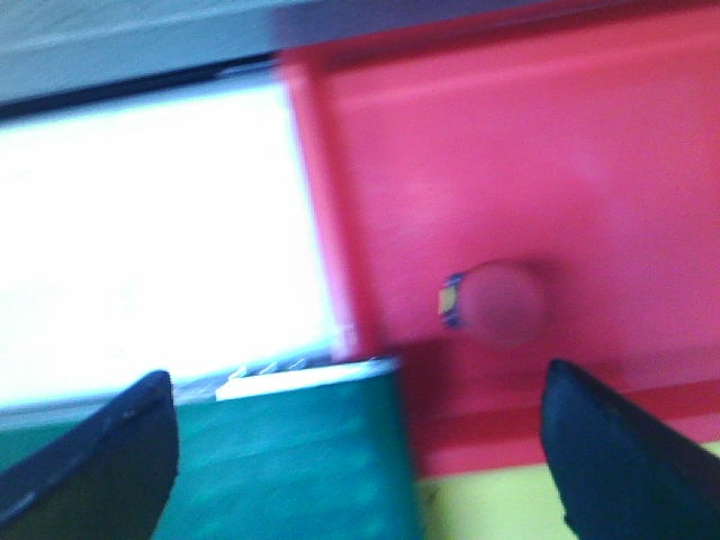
Given the spot at pixel (588, 497) and the spot at pixel (602, 81), return the one farther from the camera.

spot at pixel (602, 81)

At what distance from the camera does the spot at pixel (690, 109) appear? I need it in meters. Number only.

0.311

How far does the camera sit from the spot at pixel (19, 122)? I need it in meters. Number only.

0.337

What's the camera's distance to the spot at pixel (372, 169)? I need it in meters. Number only.

0.320

What's the camera depth reading for the spot at pixel (234, 190)? I need it in meters. Number only.

0.327

Say the depth of the spot at pixel (450, 46). I need it in meters. Number only.

0.318

If I drew a straight line from the spot at pixel (588, 497) to the spot at pixel (450, 46), how long would it be? I need it in meters. Number only.

0.274

